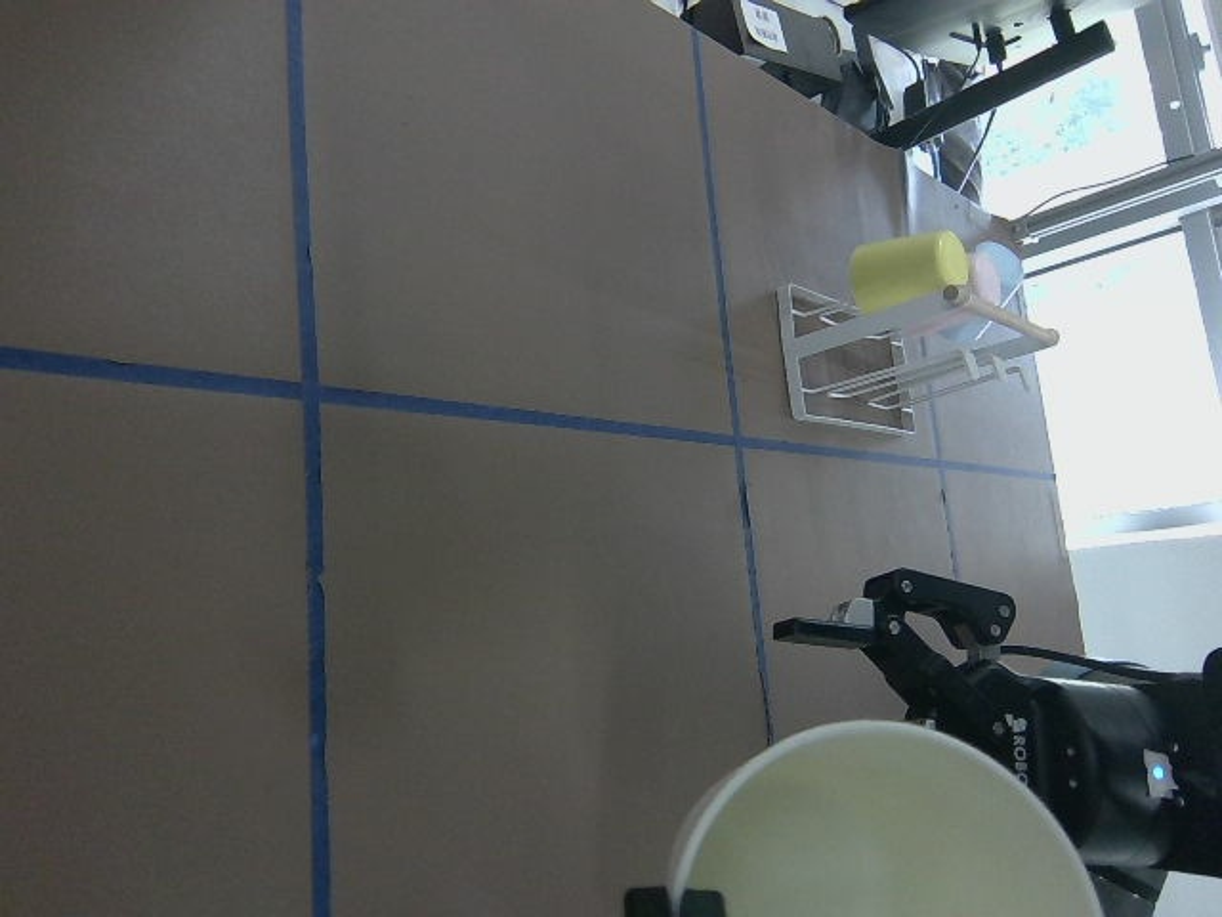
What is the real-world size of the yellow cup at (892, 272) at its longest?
About 0.099 m, I think.
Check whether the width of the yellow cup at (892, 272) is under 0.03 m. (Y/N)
N
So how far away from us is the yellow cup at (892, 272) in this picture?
Around 0.786 m.
